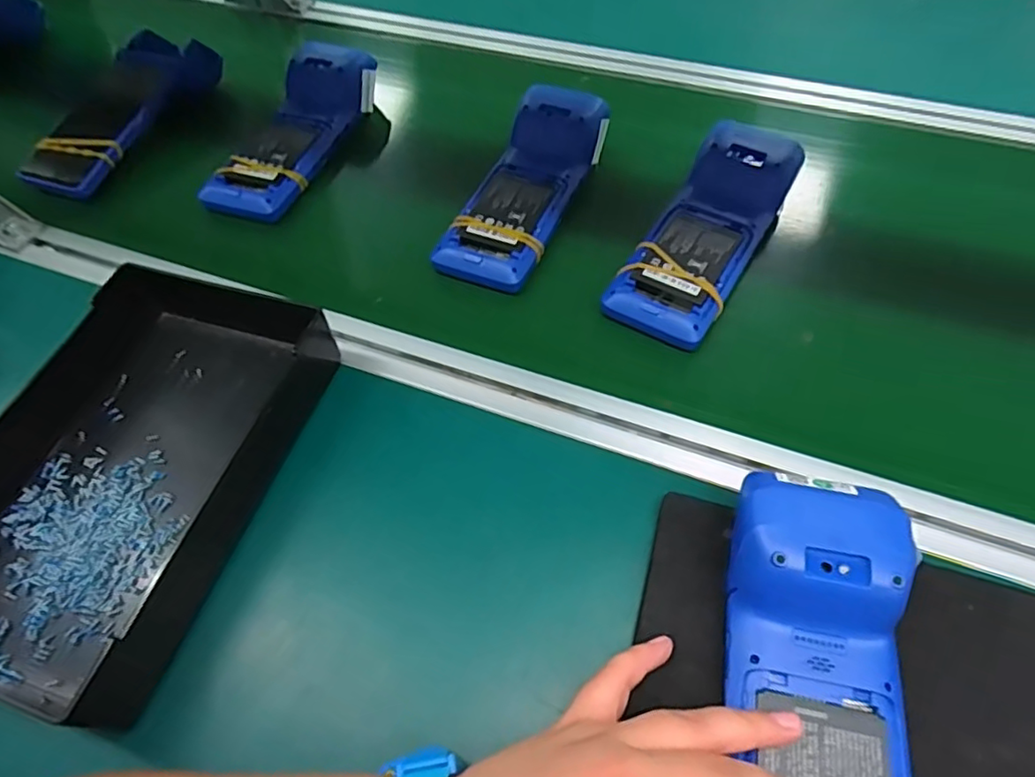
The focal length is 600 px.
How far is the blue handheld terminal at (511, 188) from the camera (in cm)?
52.1
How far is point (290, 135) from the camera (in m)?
0.557
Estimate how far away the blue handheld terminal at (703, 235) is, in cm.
47.9
